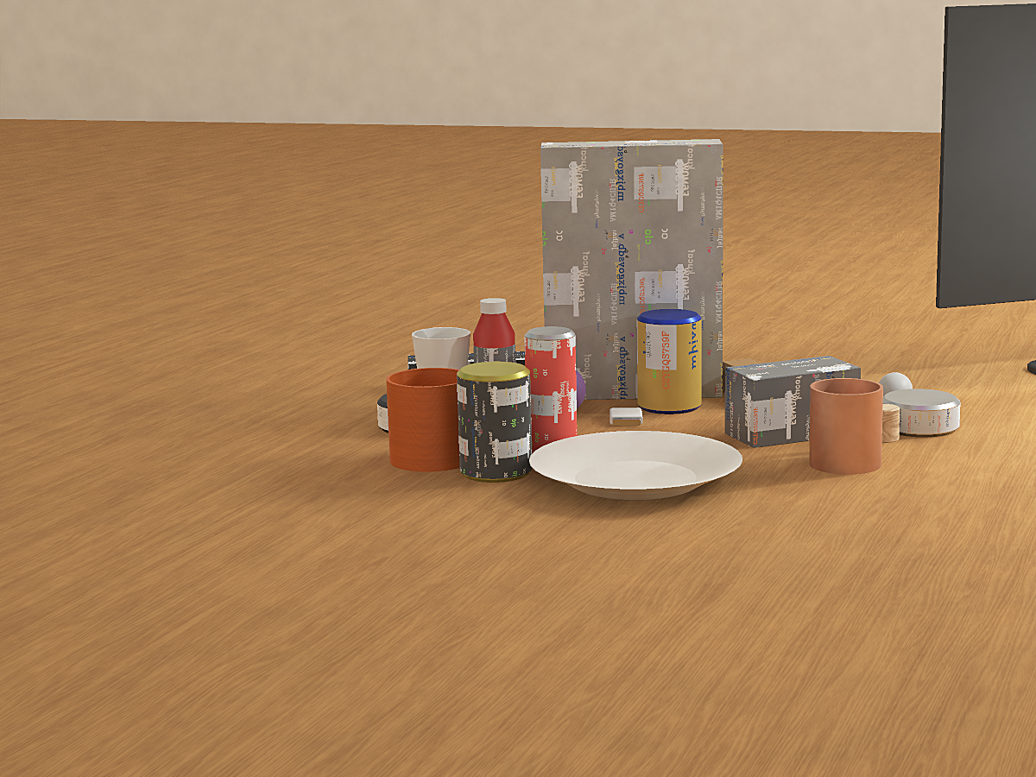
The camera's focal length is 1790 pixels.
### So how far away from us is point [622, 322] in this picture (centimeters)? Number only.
211

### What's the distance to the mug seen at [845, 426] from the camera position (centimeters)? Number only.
179

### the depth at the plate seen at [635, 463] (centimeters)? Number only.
185

